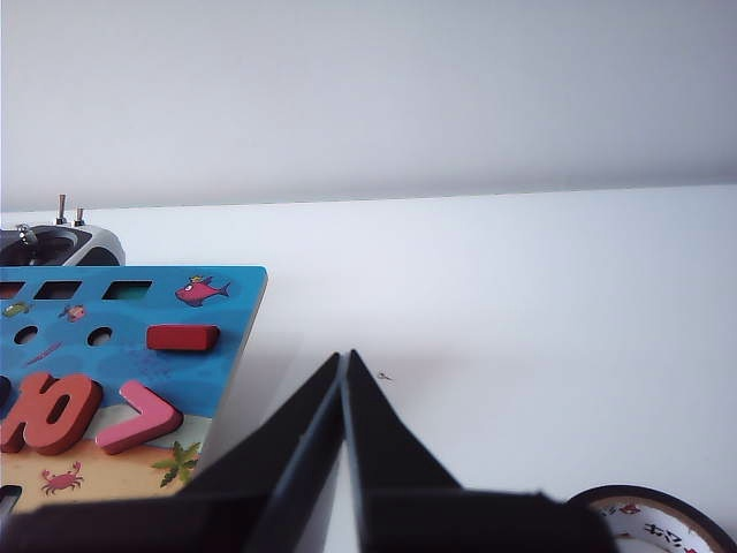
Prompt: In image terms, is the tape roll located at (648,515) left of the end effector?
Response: no

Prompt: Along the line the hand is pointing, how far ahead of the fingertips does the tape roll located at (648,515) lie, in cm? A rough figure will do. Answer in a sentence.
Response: The along-axis distance from the fingertips to the tape roll located at (648,515) works out to 2 centimeters.

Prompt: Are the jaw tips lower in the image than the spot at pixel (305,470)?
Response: No.

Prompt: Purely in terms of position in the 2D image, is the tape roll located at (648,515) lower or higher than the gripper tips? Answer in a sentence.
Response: The tape roll located at (648,515) is lower in the 2D image.

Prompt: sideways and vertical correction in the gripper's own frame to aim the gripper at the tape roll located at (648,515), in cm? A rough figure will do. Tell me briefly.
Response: Shift 11 centimeters to the right and 8 centimeters down.

